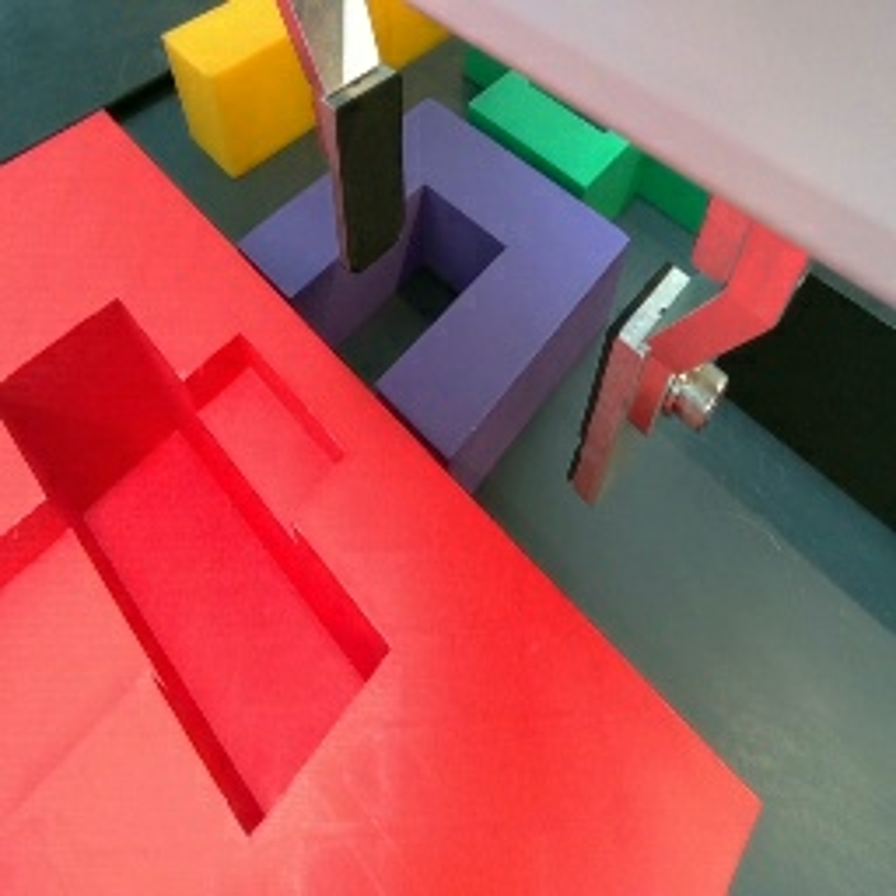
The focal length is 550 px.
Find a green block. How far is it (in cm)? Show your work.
Location: (596, 166)
Endpoints: (488, 90), (632, 189)
Size in pixels = √((632 − 488)² + (189 − 90)²) = 175 px
Actual size ≈ 7.1 cm
Depth = focal length × actual size ÷ size in pixels = 550 × 7.1 ÷ 175 = 22.3 cm
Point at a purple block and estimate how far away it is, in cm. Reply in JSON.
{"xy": [533, 271], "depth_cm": 18.8}
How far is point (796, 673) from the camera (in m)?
0.160
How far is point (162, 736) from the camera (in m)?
0.098
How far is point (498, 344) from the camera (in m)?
0.173
